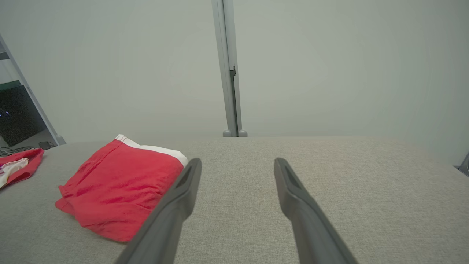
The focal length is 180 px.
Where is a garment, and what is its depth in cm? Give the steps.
Location: (116, 188)
Endpoints: (84, 227), (145, 146)
Apparent size = √((145 − 84)² + (227 − 146)²) = 101 px
Real size ≈ 15.1 cm
Depth = focal length × real size ÷ apparent size = 180 × 15.1 ÷ 101 = 26.9 cm
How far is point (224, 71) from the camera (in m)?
0.69
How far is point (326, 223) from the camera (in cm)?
6.6
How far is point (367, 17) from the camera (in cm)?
52.4
